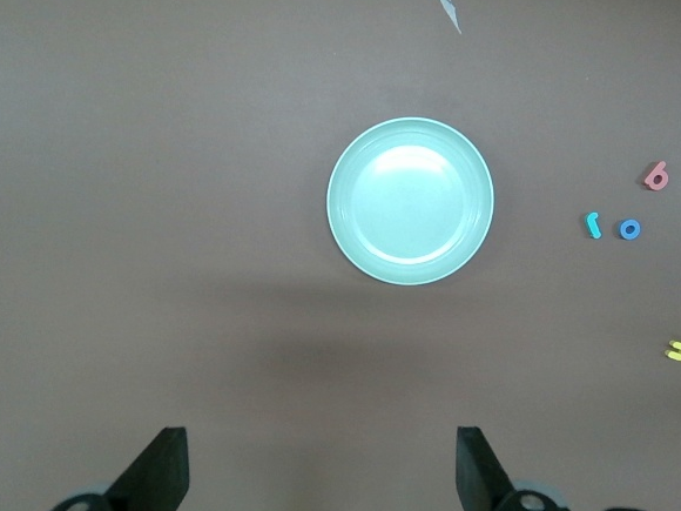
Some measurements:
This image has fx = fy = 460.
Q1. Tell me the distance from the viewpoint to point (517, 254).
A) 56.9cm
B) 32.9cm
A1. A

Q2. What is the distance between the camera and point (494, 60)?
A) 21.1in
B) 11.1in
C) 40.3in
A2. A

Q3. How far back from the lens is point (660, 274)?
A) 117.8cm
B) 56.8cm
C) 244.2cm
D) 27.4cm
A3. B

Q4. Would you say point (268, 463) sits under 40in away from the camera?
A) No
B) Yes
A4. B

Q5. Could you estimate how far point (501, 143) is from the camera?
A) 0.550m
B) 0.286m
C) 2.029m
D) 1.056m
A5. A

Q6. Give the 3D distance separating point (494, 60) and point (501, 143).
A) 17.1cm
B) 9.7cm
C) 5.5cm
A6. B

